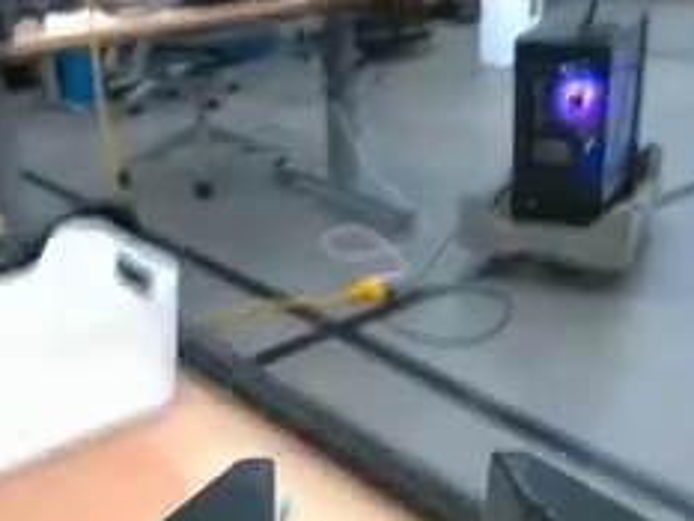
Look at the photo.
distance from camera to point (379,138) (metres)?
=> 4.629 metres
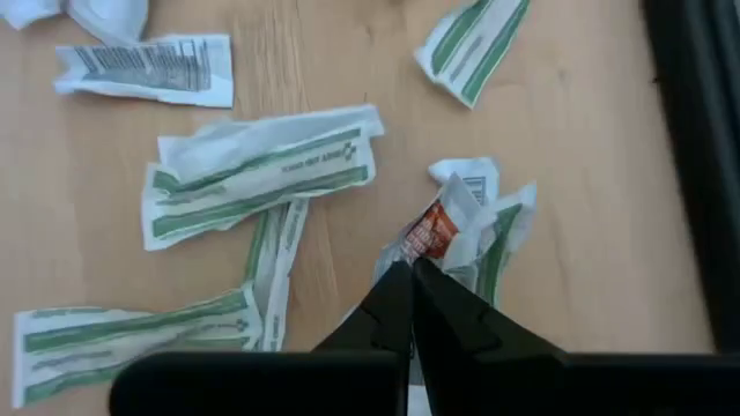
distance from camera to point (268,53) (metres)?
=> 0.152 metres
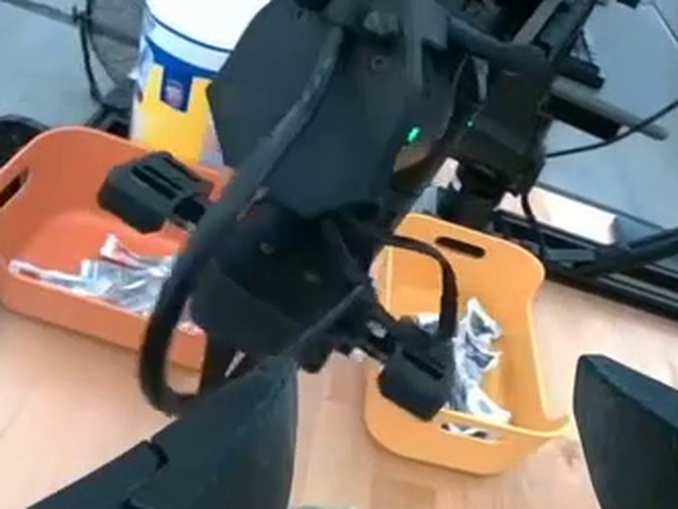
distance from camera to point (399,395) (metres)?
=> 0.292 metres
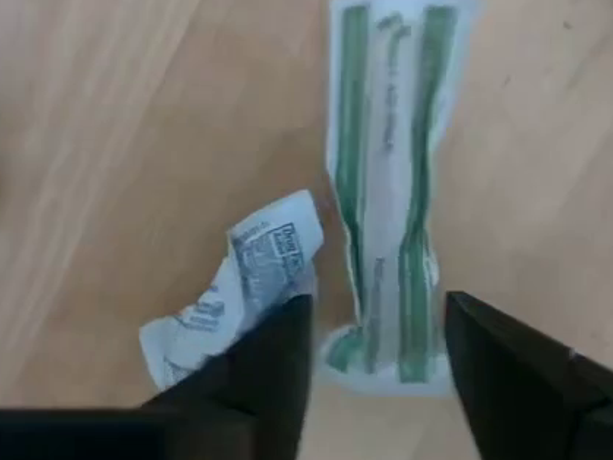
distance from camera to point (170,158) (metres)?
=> 0.107 metres
